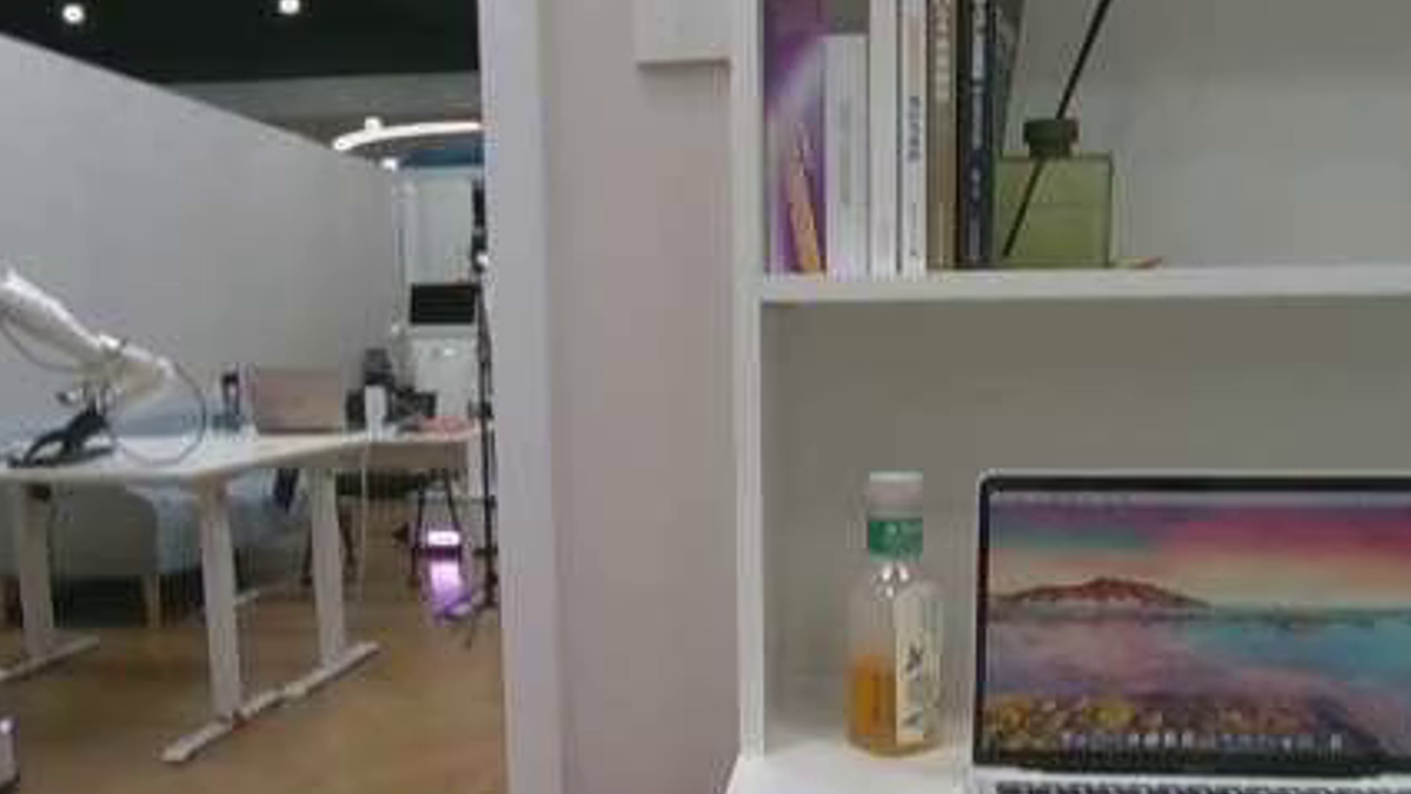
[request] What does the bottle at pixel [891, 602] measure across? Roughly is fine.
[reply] 6 cm
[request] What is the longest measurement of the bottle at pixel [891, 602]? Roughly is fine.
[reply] 20 cm
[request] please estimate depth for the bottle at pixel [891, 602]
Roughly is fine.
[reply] 93 cm
